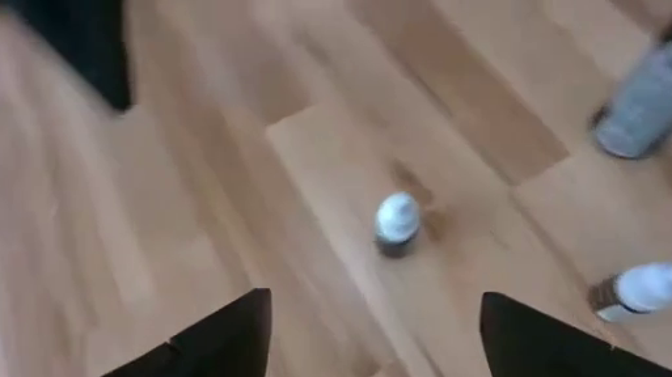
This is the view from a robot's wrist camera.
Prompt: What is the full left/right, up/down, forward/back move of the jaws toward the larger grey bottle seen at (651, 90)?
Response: Right 0.121 meters / up 0.054 meters / forward 0.096 meters

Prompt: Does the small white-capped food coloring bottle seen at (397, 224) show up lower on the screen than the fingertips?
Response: No

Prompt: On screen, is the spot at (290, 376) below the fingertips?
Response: Yes

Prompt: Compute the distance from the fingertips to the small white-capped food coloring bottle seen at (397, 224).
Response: Around 0.071 meters

